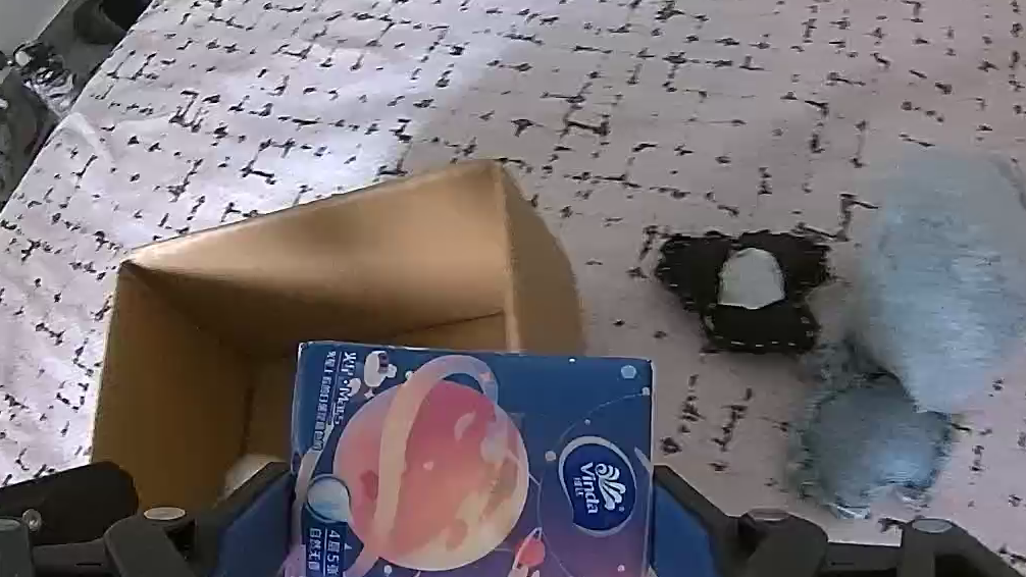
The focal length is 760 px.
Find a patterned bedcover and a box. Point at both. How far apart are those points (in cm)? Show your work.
Patterned bedcover: pixel (698, 5), depth: about 37.5 cm
Box: pixel (448, 475), depth: about 12.3 cm
Gap across the image: about 22.4 cm
Depth gap = 37.5 - 12.3 = 25.2 cm
Distance = sqrt(gap across the image^2 + depth gap^2) = sqrt(22.4^2 + 25.2^2) = 33.7 cm
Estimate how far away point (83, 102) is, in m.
0.46
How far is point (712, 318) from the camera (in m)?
0.28
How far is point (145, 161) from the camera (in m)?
0.42
